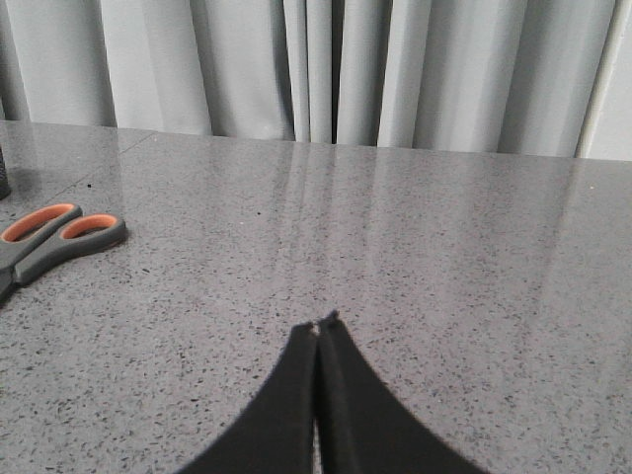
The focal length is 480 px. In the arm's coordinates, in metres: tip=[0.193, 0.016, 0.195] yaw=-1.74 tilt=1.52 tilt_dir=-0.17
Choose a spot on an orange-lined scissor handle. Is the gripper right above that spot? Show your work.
Orange-lined scissor handle: pixel (36, 219)
Spot straight below the gripper: below the picture
Error right in the picture ~ -0.210 m
Error up in the picture ~ 0.248 m
Picture right, in the arm's axes = (cos(yaw), sin(yaw)) = (cos(-1.74), sin(-1.74)) = (-0.168, -0.986)
Picture up, in the arm's axes = (-sin(yaw), cos(yaw)) = (0.986, -0.168)
Move = error right * picture right + error up * picture up = -0.210 * (-0.168, -0.986) + 0.248 * (0.986, -0.168) = (0.280, 0.165) m
Goal = tip + move = (0.193, 0.016) + (0.280, 0.165) = (0.473, 0.181) m
Distance to move = sqrt(0.280**2 + 0.165**2) = 0.325 m
Lined up (within 0.02 m)? 0.325 >= 0.02, so no
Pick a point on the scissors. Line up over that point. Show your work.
Scissors: pixel (55, 234)
Spot straight below the gripper: below the picture
Error right in the picture ~ -0.180 m
Error up in the picture ~ 0.219 m
Picture right, in the arm's axes = (cos(yaw), sin(yaw)) = (cos(-1.74), sin(-1.74)) = (-0.168, -0.986)
Picture up, in the arm's axes = (-sin(yaw), cos(yaw)) = (0.986, -0.168)
Move = error right * picture right + error up * picture up = -0.180 * (-0.168, -0.986) + 0.219 * (0.986, -0.168) = (0.246, 0.141) m
Goal = tip + move = (0.193, 0.016) + (0.246, 0.141) = (0.439, 0.157) m
Distance to move = sqrt(0.246**2 + 0.141**2) = 0.284 m
Lined up before moving (within 0.02 m)? 0.284 >= 0.02, so no
